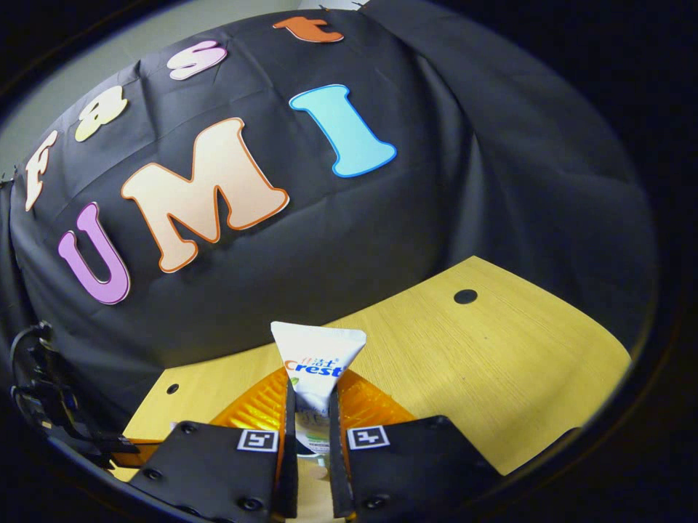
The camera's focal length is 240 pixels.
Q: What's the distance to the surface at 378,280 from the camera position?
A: 64.6 centimeters
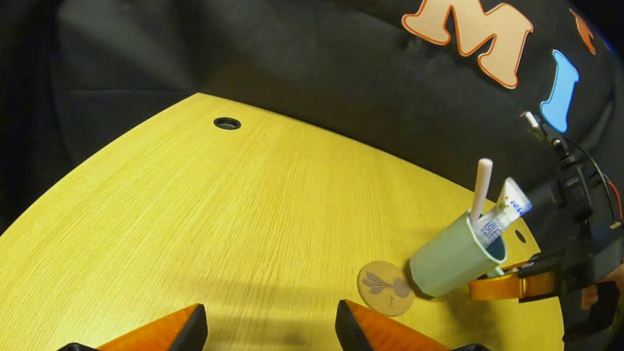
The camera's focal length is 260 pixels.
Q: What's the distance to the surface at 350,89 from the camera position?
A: 52.3 centimeters
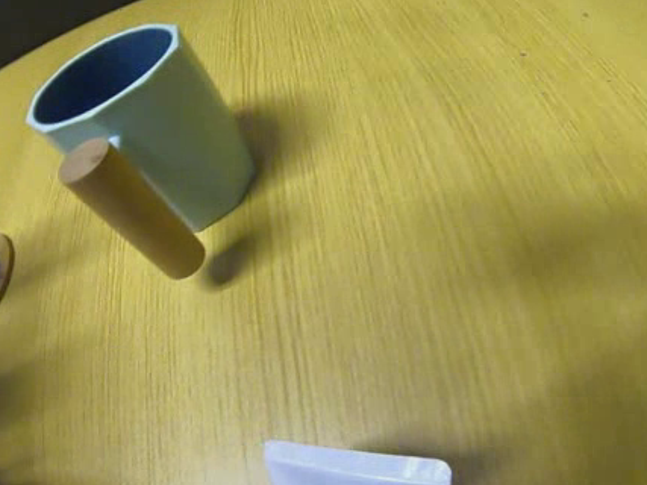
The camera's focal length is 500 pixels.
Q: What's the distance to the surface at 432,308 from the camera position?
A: 19.5 centimeters
